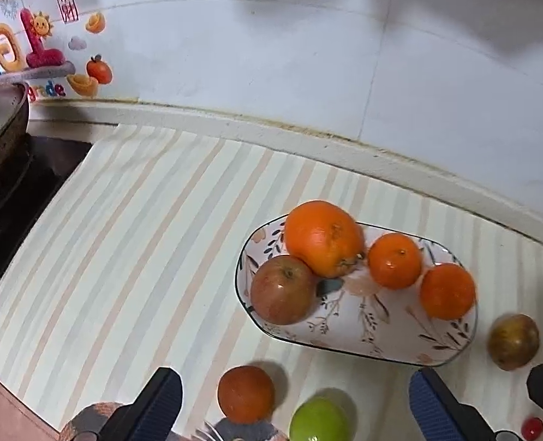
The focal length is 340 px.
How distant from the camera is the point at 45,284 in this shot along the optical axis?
0.371 metres

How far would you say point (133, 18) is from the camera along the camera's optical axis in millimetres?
384

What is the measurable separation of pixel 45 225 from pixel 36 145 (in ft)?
0.773

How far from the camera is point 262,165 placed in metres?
0.479

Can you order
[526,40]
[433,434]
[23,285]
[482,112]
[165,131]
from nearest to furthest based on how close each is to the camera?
[433,434], [526,40], [482,112], [23,285], [165,131]

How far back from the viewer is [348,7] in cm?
30.1

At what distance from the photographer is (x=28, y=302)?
35.5 cm

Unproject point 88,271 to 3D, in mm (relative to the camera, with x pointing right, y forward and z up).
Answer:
(-237, 381, -56)

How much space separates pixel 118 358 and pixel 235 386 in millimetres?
152

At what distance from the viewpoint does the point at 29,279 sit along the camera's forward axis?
1.230 feet

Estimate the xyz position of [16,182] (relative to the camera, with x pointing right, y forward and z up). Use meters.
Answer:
(-0.405, 0.418, 0.082)

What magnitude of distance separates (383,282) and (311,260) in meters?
0.086

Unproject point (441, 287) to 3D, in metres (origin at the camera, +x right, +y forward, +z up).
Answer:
(0.173, 0.305, -0.064)

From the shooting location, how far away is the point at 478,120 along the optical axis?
338mm

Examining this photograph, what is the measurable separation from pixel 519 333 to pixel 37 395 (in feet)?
1.824

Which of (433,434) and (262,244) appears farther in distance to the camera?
(262,244)

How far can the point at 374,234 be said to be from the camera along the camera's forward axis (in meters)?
0.379

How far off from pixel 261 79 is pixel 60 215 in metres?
0.348

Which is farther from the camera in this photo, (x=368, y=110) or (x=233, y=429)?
(x=368, y=110)

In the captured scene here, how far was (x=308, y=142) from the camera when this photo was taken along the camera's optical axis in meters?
0.463

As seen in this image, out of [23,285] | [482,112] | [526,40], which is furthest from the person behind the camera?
[23,285]

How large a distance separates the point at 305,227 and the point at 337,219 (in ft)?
0.105

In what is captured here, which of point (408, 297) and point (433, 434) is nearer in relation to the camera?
point (433, 434)
